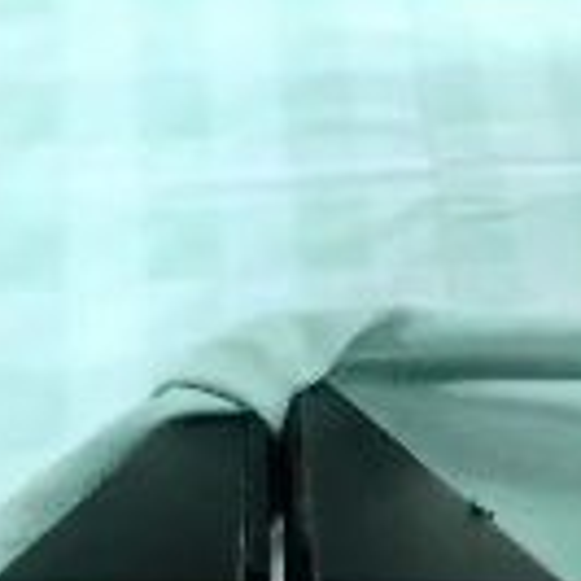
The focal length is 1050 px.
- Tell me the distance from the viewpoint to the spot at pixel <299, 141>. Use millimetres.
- Approximately 562mm.
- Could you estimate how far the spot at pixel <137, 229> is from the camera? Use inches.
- Roughly 21in from the viewpoint.
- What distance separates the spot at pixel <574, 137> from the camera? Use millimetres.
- The camera is 581mm from the spot at pixel <574, 137>.
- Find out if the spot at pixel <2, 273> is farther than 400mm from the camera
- yes
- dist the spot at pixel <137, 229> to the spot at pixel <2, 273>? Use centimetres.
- Around 7cm, point to point.
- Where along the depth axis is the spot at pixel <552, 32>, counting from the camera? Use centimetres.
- 60cm from the camera.
